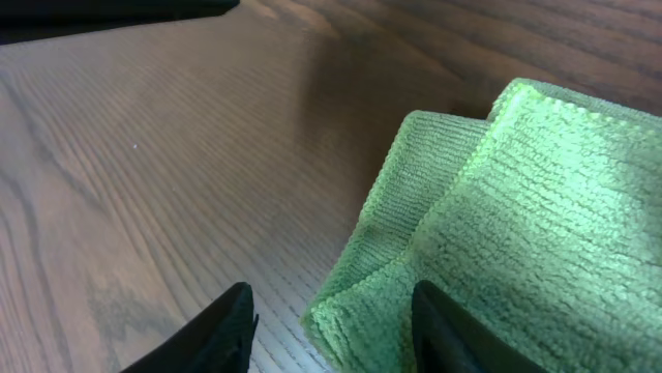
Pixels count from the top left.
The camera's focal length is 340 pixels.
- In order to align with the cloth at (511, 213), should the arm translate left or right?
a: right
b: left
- a
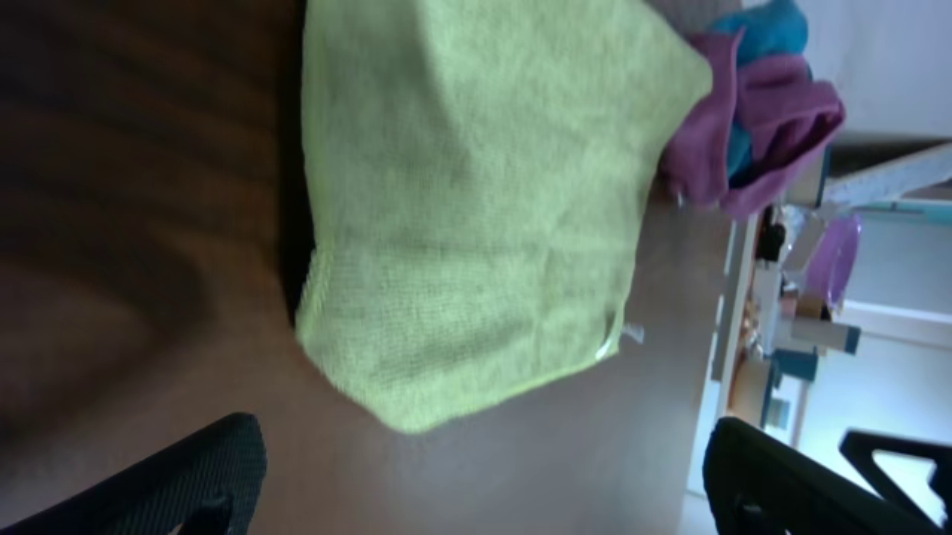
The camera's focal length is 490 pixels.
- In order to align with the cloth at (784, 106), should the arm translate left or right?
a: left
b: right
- b
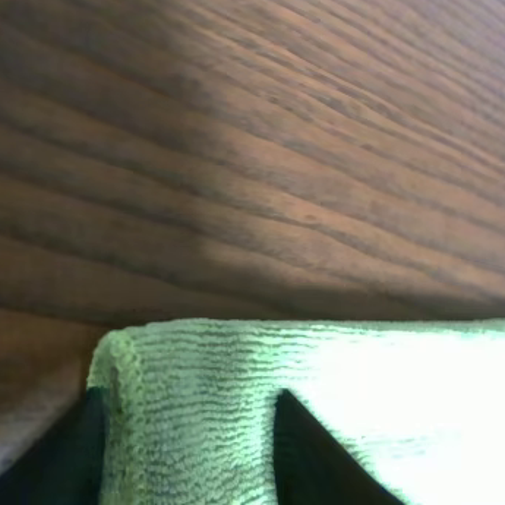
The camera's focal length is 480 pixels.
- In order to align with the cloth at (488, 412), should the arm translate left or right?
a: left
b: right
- b
